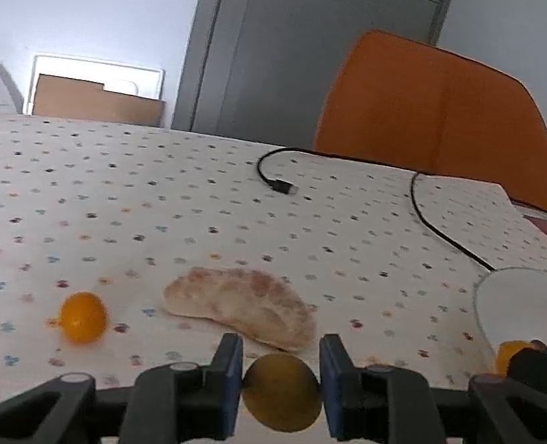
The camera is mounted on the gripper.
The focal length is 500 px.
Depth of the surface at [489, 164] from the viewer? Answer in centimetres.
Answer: ~82.5 centimetres
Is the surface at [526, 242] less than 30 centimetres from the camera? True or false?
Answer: False
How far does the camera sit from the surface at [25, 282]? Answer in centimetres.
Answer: ~26.2 centimetres
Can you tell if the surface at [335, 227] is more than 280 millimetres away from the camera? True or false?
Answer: True
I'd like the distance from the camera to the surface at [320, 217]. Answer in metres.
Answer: ~0.434 metres
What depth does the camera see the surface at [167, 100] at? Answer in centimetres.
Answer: ~170.8 centimetres
